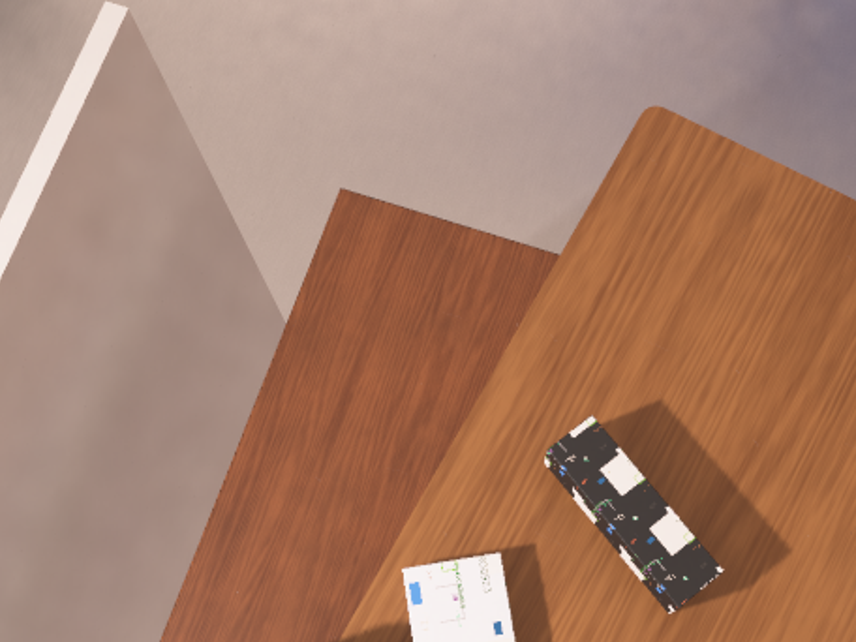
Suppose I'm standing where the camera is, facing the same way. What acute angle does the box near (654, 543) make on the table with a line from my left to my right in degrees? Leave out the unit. 53
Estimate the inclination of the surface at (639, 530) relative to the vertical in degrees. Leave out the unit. 90
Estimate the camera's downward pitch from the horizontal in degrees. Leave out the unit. 70
